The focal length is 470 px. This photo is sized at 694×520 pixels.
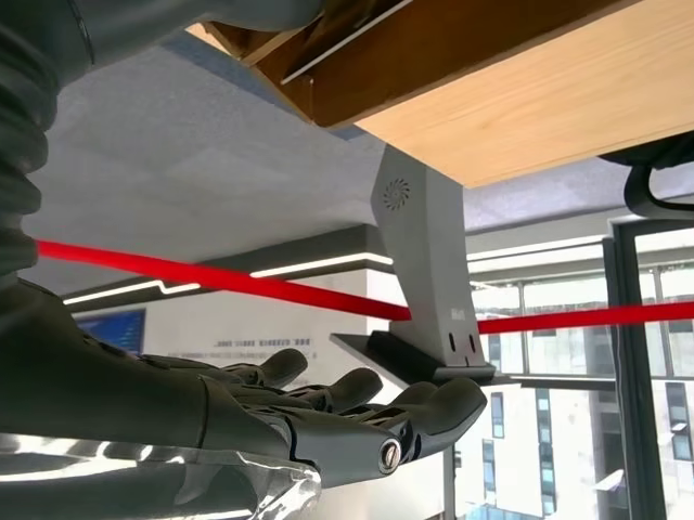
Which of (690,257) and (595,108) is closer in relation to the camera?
(595,108)

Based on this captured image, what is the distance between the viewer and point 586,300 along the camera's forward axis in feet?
13.424

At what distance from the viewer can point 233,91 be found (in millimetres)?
1853

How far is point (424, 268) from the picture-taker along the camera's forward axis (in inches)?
50.40

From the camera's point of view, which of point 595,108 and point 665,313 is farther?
point 665,313

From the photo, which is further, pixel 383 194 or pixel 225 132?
pixel 225 132

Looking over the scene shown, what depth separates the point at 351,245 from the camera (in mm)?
3737

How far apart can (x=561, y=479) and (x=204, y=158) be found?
142.27 inches

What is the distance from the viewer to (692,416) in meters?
3.274

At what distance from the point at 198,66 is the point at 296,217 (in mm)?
1800

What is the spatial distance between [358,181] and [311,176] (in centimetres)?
29.2

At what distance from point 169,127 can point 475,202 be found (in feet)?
6.542

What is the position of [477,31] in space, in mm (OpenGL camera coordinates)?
(38, 66, -136)

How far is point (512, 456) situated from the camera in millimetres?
3975

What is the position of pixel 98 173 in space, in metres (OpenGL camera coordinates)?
(-1.427, 0.495, -2.687)

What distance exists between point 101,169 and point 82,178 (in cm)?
20.7

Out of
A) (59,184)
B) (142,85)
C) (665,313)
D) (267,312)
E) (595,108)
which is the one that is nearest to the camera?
(595,108)

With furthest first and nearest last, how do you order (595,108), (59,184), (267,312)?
(267,312), (59,184), (595,108)

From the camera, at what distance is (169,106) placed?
77.77 inches

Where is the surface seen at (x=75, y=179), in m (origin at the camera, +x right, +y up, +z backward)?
(-1.602, 0.477, -2.762)

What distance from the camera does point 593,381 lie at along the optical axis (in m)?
3.668

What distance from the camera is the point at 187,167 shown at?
258.4cm

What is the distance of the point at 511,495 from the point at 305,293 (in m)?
3.697
